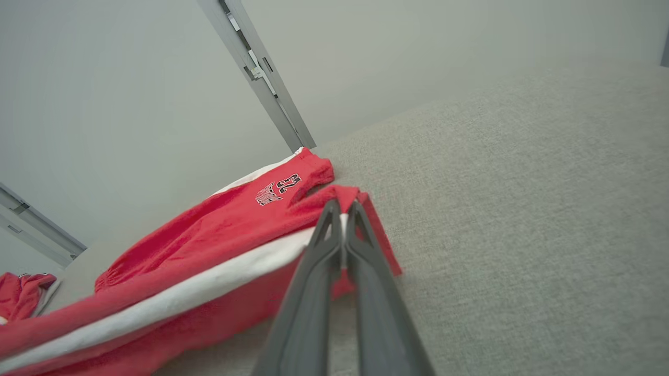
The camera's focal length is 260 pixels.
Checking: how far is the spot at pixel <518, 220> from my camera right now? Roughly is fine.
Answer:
18 centimetres.
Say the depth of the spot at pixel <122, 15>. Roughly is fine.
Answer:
56 centimetres.
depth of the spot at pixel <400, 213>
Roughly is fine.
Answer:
22 centimetres.
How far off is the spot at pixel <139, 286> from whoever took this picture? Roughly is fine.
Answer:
13 centimetres.
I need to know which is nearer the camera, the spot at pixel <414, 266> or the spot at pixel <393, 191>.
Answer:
The spot at pixel <414, 266>.
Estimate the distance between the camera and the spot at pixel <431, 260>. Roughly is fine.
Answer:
18 centimetres.
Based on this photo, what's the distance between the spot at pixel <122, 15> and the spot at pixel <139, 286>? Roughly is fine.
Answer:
71 centimetres.
